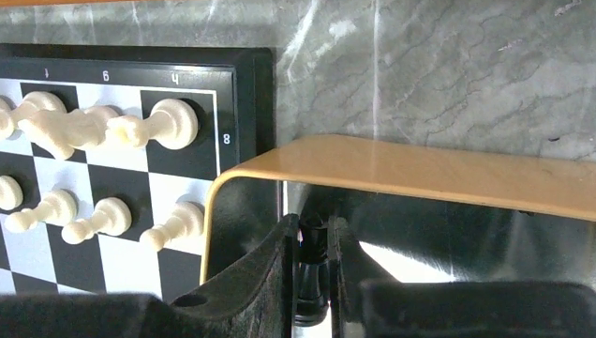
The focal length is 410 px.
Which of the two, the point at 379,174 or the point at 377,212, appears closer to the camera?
the point at 379,174

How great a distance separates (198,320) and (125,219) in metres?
0.14

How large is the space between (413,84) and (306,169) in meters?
0.05

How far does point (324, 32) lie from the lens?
139 millimetres

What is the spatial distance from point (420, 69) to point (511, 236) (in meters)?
0.06

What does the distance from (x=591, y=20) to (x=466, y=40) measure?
34 mm

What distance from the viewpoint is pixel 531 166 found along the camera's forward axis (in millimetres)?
109

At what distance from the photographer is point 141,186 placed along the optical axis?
0.547 ft

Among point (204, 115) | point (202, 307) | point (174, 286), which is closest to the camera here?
point (202, 307)

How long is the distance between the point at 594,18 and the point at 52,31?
0.21m

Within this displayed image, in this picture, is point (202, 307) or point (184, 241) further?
point (184, 241)

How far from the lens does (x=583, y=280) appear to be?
0.393 feet

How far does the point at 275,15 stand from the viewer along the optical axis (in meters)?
0.14

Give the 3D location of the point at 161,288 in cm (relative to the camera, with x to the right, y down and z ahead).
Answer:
(-5.8, 5.1, 17.7)

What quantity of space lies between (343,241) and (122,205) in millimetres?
99

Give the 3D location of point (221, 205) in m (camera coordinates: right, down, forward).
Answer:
(-0.021, 0.010, 0.116)

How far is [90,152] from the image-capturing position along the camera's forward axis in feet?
0.57

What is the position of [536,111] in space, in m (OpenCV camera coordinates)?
(0.072, -0.018, 0.118)

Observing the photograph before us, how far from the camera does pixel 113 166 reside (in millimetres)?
170

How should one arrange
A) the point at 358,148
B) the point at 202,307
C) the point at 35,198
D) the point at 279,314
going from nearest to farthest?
the point at 202,307
the point at 279,314
the point at 358,148
the point at 35,198

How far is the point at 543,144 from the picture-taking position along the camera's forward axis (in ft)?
0.39

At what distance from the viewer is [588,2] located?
0.11m

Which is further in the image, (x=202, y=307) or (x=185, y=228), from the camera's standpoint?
(x=185, y=228)
